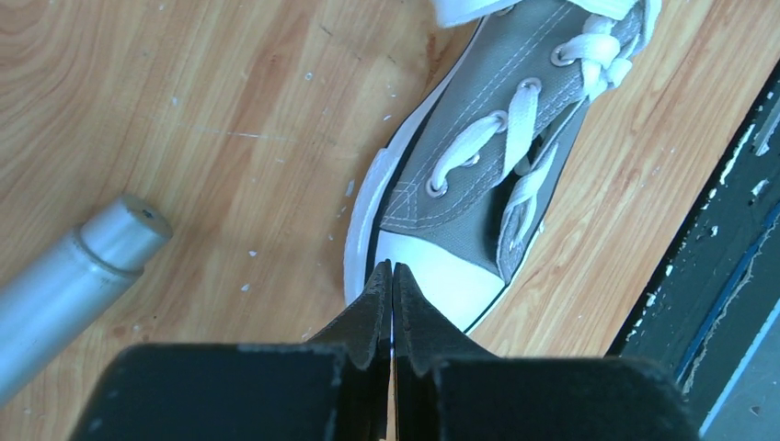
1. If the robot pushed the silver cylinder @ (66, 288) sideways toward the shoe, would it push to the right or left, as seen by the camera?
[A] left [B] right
[B] right
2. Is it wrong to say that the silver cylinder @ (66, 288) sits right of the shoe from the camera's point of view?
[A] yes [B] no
[A] yes
